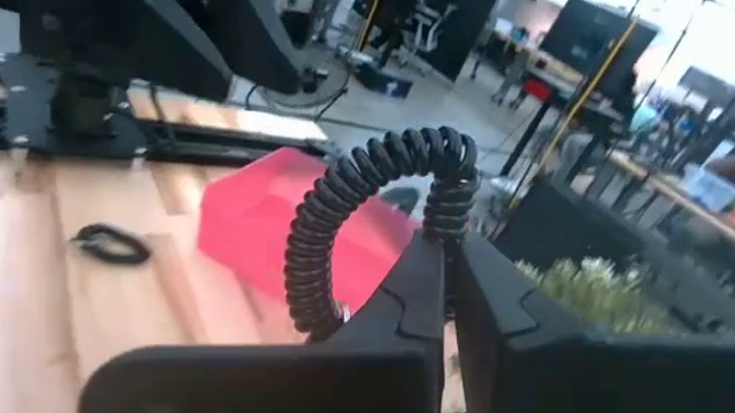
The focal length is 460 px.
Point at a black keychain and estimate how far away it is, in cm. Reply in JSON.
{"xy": [97, 235], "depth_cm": 41.1}
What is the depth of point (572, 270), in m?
0.335
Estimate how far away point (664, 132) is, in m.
2.984
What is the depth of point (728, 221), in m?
2.396
